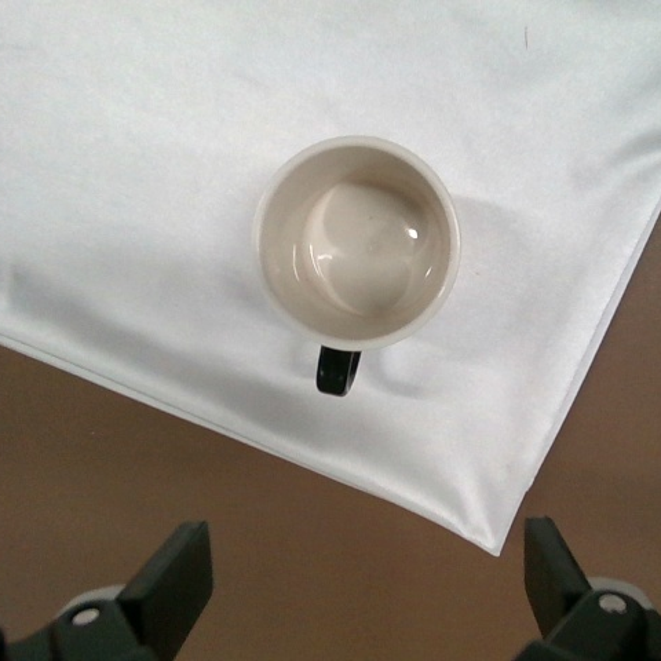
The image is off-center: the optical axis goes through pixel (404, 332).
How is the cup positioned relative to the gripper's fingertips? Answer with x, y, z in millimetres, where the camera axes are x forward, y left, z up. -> (156, 18, 123)
